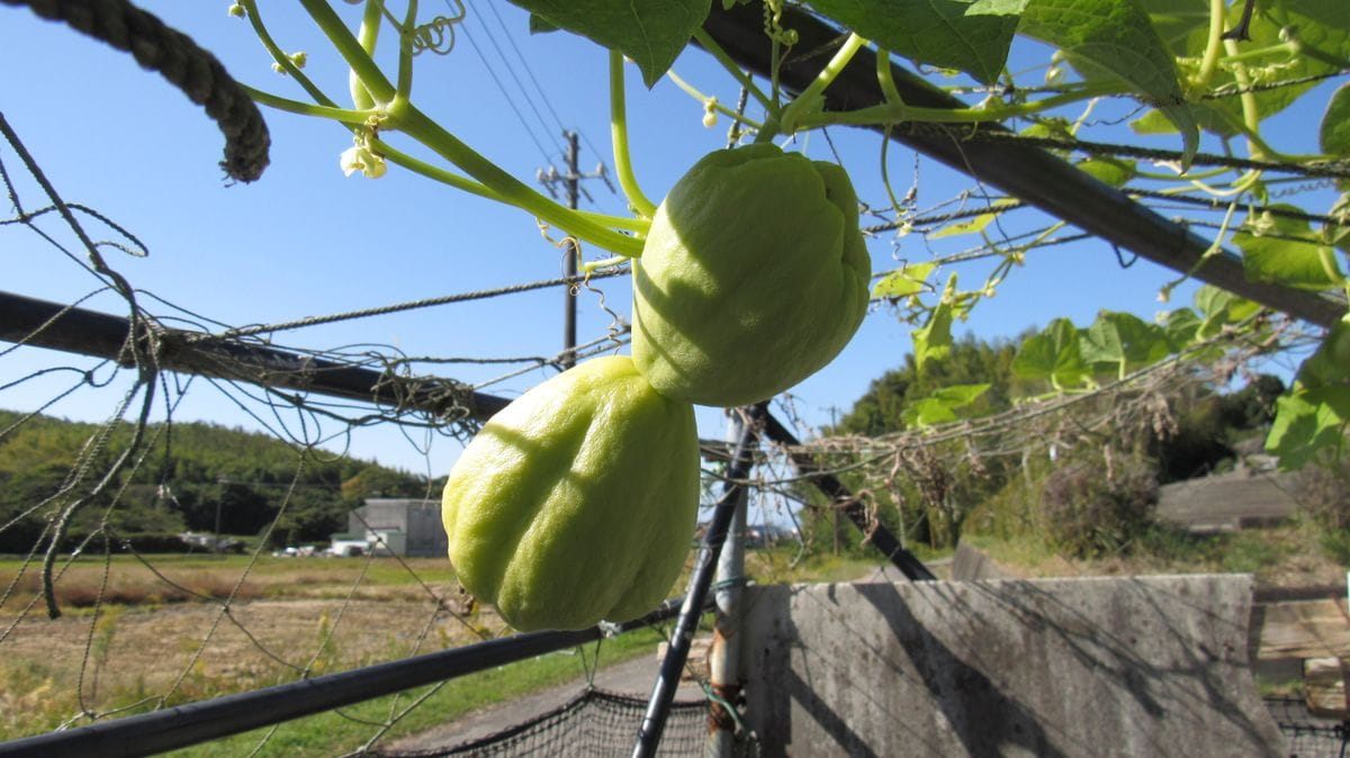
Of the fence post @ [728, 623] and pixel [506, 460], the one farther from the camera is the fence post @ [728, 623].
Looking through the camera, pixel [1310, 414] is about 2.59 m away.
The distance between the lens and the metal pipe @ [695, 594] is 2.14 m.
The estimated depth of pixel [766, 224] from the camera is 0.80 m.
